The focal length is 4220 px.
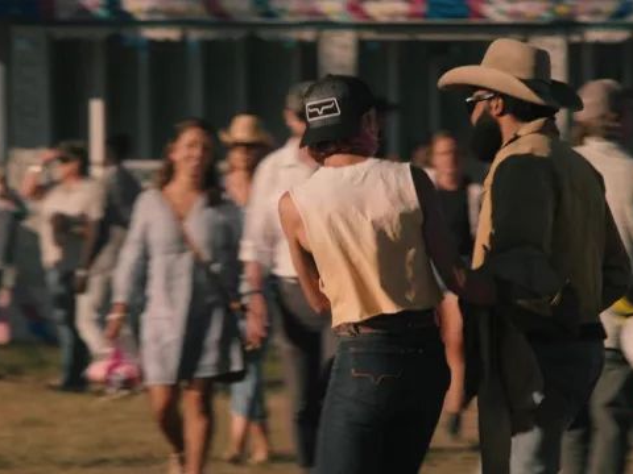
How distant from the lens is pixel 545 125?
1359cm

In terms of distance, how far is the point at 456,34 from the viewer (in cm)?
3763

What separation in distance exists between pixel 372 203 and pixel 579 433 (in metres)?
3.97

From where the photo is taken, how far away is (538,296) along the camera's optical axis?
1278 centimetres

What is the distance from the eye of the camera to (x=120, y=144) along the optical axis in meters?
30.1

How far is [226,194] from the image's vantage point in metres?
22.0

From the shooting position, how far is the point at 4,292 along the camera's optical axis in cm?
3655

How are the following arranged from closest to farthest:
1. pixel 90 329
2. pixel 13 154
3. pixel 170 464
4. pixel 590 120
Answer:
pixel 590 120, pixel 170 464, pixel 90 329, pixel 13 154

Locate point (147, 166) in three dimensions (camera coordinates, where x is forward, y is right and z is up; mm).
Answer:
(38022, -1525, 635)

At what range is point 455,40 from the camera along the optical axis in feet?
124

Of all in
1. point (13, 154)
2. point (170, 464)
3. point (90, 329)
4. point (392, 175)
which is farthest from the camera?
point (13, 154)

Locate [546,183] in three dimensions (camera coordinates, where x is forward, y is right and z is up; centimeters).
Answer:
(1322, 72, 17)

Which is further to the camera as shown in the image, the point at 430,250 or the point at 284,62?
the point at 284,62

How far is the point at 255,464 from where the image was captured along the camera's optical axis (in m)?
22.9

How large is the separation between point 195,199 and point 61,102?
59.2 feet

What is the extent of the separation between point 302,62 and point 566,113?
2580mm

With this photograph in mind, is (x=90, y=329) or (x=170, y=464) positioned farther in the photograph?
(x=90, y=329)

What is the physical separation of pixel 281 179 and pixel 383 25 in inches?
684

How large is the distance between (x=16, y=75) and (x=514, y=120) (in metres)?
24.2

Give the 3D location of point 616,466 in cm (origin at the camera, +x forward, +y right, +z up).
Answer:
(1773, 126, -97)

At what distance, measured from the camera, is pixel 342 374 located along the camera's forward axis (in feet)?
41.7

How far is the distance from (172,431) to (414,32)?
17.9m

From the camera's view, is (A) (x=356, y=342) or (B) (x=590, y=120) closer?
(A) (x=356, y=342)
